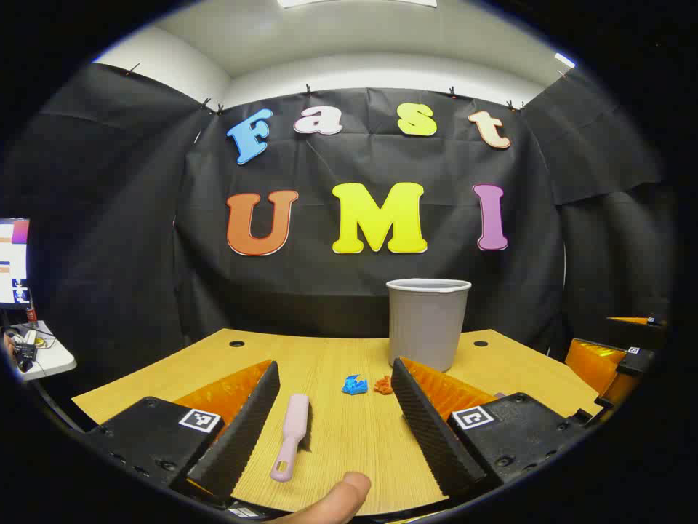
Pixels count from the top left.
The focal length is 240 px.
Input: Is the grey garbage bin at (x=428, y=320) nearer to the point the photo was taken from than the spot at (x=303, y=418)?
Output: no
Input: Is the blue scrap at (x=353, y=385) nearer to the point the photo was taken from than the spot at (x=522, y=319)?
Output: yes
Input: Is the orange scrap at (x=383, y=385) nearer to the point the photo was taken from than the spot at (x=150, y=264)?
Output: yes
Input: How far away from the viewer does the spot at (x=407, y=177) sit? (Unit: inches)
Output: 30.3
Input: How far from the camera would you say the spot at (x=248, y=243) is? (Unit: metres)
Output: 0.766
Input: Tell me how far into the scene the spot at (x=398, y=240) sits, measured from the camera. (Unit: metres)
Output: 0.729
